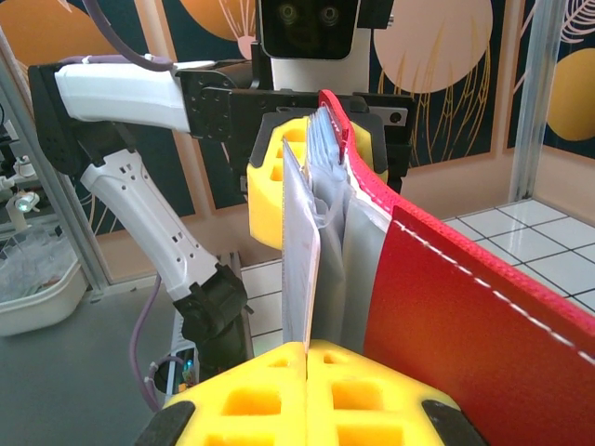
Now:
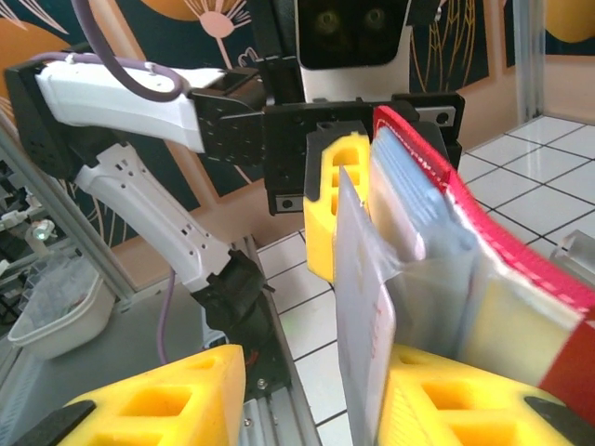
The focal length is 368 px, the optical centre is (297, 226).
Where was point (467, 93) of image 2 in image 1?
[467, 163]
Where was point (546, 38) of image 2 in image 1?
[545, 130]
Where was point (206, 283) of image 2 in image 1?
[189, 292]
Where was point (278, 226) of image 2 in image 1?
[264, 249]
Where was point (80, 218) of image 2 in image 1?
[73, 200]
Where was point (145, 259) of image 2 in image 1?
[127, 254]
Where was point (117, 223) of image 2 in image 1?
[108, 215]
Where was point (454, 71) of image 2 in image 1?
[459, 140]
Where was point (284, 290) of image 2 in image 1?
[260, 314]
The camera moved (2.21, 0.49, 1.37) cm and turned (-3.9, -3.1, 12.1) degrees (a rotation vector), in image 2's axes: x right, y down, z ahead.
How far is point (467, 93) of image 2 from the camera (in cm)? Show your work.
Same point in image 1: (467, 163)
Lens distortion: small
Without the rotation = (467, 163) rotated by (3.9, 3.1, -12.1) degrees = (474, 97)
Shift in x = 474 - 467 = 7 px, too small to triangulate
Estimated depth: about 82.5 cm
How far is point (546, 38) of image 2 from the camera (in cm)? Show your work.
Same point in image 1: (545, 130)
Lens distortion: small
Without the rotation = (545, 130) rotated by (3.9, 3.1, -12.1) degrees = (551, 43)
Shift in x = 551 - 546 = 5 px, too small to triangulate
Estimated depth: about 77.3 cm
